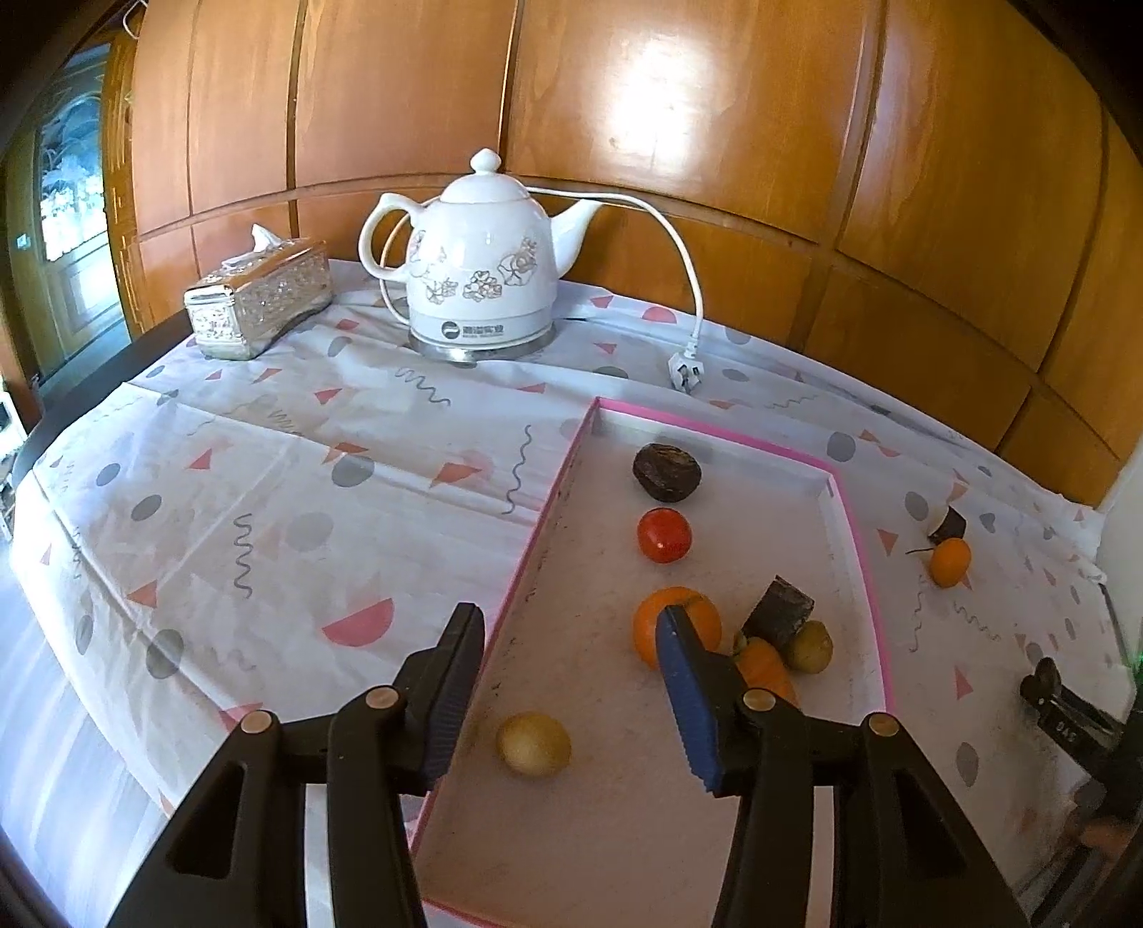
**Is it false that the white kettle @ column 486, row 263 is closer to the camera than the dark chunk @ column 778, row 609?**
yes

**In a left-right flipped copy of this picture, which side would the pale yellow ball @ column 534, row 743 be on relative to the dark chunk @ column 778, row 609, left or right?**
right

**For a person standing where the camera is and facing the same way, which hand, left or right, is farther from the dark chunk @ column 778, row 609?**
left

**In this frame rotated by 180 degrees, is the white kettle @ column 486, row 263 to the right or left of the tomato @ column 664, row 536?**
right

